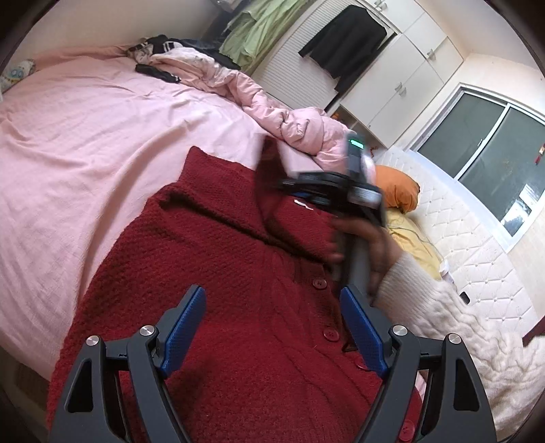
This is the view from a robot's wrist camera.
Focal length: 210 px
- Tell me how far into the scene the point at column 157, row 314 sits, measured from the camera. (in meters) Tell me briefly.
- Looks like 0.15 m.
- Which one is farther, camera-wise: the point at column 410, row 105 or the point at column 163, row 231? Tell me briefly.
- The point at column 410, row 105, I'd say.
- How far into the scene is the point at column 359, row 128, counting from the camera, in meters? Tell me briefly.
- 1.72 m, roughly.
